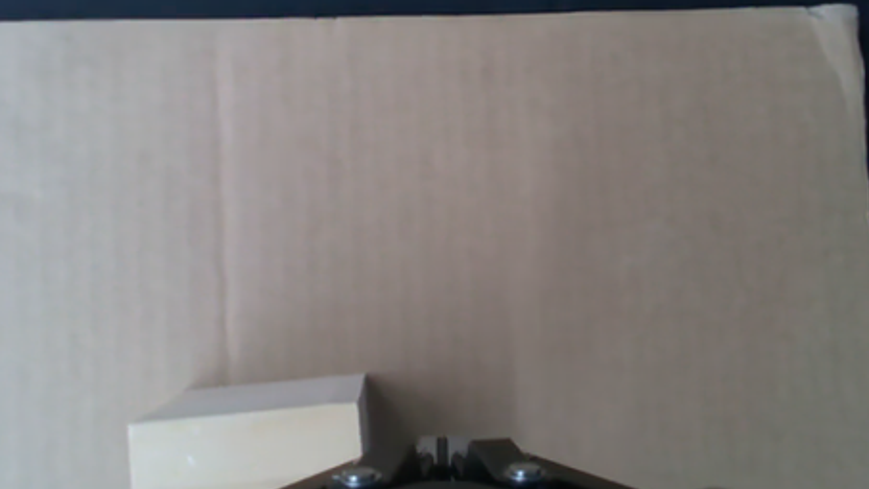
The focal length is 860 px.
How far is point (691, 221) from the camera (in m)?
0.303
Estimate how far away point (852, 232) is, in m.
0.307
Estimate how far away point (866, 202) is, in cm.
30.9
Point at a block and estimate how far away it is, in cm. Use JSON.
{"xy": [236, 440], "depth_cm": 22.7}
